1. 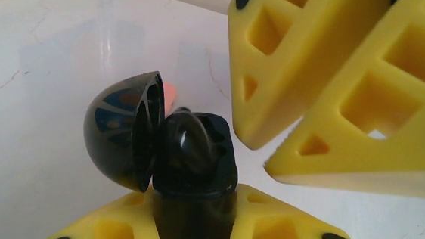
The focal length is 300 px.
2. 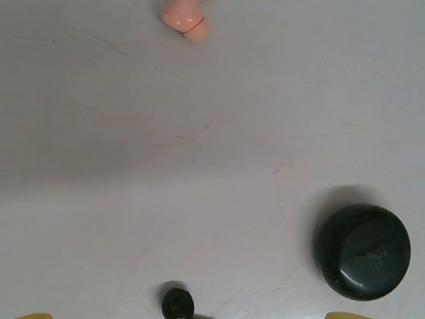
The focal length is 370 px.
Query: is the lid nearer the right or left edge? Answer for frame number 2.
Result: Right
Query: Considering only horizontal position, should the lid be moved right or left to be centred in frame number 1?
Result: Right
